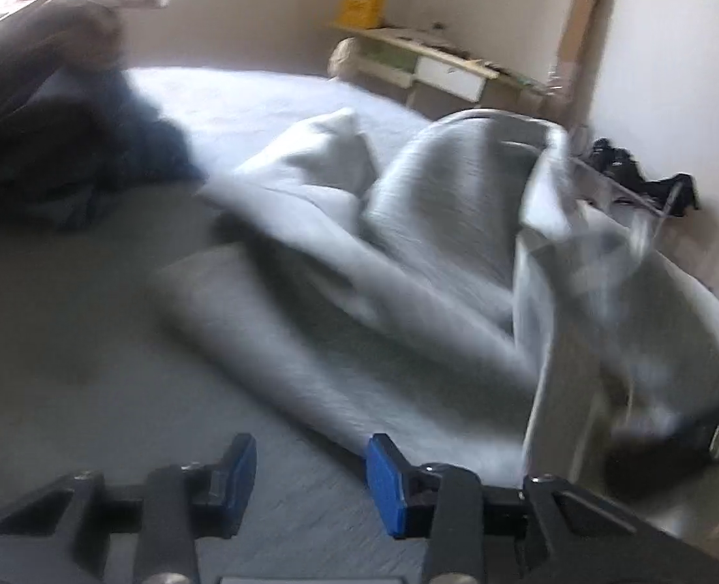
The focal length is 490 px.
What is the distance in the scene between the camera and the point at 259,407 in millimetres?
231

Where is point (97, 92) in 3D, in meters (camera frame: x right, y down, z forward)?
(-0.171, -0.138, 0.275)

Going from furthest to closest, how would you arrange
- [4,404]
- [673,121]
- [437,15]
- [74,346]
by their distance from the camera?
[437,15]
[673,121]
[74,346]
[4,404]

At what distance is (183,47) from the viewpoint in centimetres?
163.9

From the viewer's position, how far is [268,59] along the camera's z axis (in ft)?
6.223

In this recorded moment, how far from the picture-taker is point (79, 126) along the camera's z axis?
0.877 feet

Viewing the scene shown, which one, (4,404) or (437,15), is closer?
(4,404)

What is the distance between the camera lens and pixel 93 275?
0.912ft

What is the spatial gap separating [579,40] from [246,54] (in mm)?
1379

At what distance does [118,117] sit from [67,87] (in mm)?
49

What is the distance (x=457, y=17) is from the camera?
6.852 ft

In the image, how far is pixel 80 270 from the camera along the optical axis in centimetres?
27.7

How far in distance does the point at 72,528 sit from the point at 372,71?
2051 mm

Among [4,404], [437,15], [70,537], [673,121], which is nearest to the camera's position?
[70,537]

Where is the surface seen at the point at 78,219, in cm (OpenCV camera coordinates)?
(-20.2, -5.7, 31.1)

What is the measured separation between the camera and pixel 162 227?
1.148ft

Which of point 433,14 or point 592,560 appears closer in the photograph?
point 592,560

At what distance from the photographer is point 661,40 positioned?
1.485m

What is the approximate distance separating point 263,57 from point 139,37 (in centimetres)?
54.7

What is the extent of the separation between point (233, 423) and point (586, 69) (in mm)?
2101

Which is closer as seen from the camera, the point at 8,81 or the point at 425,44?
the point at 8,81

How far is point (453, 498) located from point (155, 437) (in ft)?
0.519

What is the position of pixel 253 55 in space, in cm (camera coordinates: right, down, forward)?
(-41.6, -99.8, 183.8)
